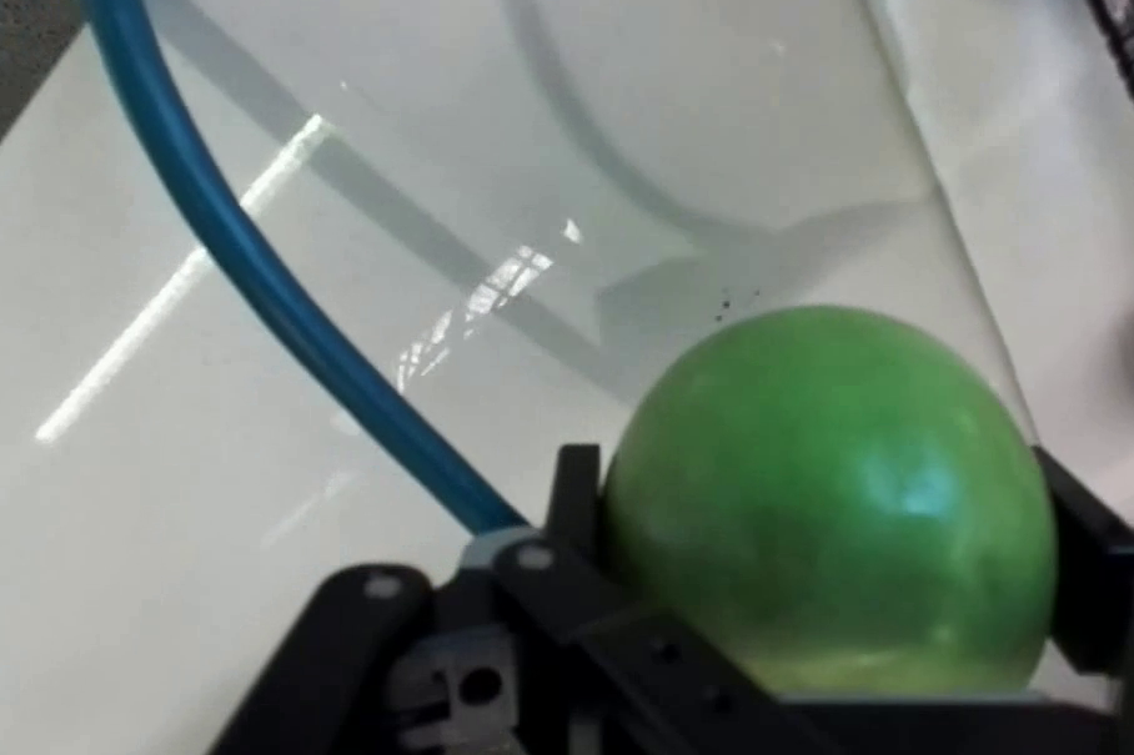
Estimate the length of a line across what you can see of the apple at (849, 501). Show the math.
True span ≈ 6.4 cm
Edge pixels: (607, 501), (1048, 501)
Span in pixels = 1048 - 607 = 441 px
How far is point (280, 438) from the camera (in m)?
0.215
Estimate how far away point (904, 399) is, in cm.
12.9
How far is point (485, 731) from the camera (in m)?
0.119
